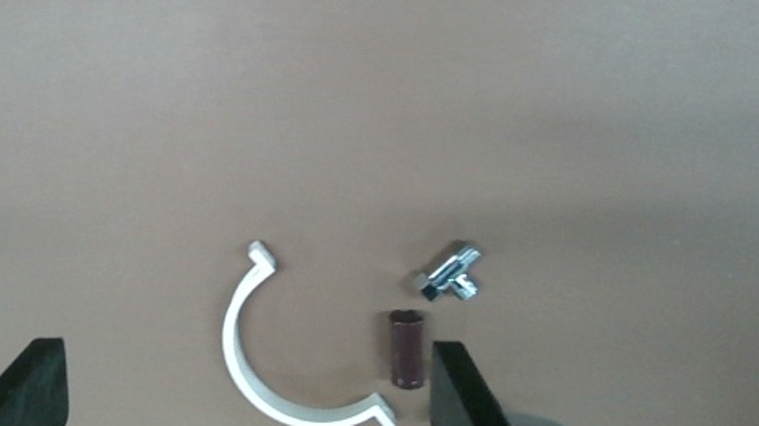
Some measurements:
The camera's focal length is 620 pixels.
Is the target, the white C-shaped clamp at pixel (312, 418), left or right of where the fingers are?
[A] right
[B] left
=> [A] right
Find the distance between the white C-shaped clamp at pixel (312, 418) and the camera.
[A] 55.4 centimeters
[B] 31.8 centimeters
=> [A] 55.4 centimeters
